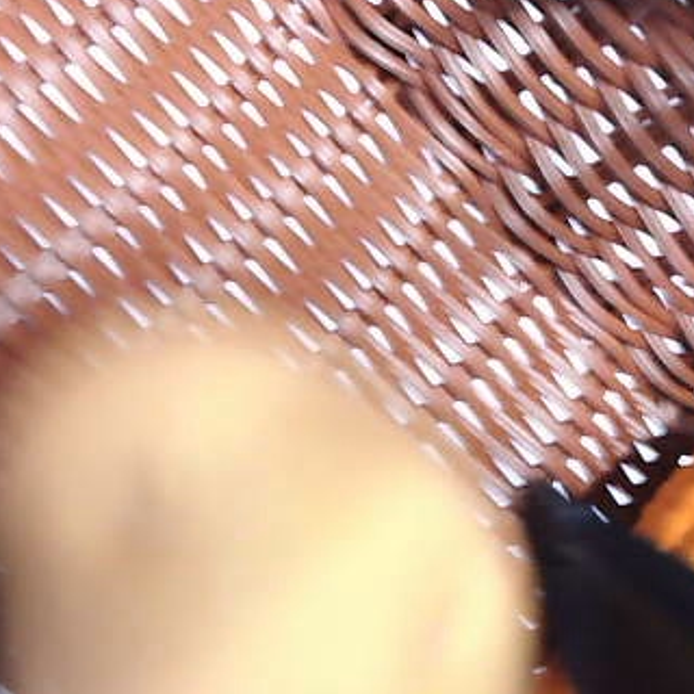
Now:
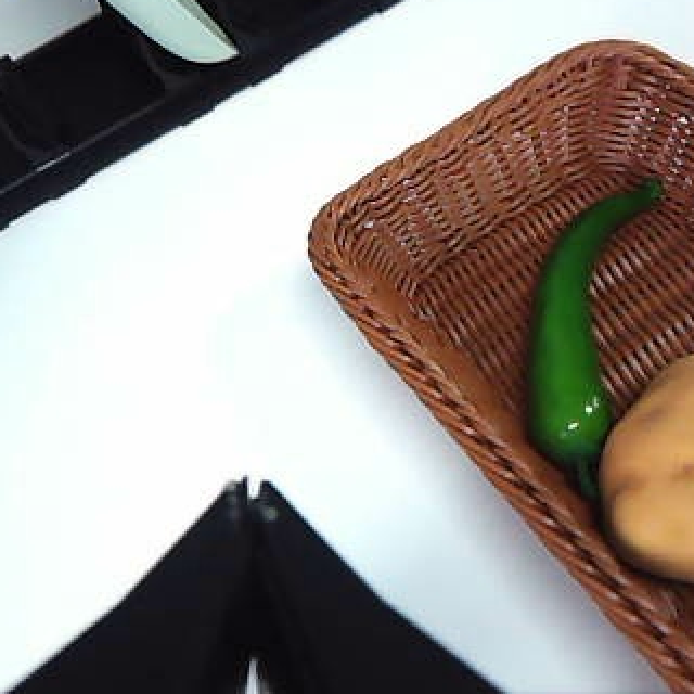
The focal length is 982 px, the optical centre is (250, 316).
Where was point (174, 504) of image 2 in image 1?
out of view
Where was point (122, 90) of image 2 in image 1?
out of view
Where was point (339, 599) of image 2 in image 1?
on the gripper
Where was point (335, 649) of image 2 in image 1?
on the gripper
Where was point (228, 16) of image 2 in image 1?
out of view
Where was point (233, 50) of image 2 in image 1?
out of view
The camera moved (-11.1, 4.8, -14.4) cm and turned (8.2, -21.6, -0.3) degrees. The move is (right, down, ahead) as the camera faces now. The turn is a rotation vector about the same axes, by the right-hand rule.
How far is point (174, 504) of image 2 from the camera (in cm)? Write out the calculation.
In image 1: out of view, so can't triangulate
Depth ≈ 46.9 cm
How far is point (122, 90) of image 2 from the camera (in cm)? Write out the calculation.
In image 1: out of view, so can't triangulate
Depth ≈ 61.5 cm
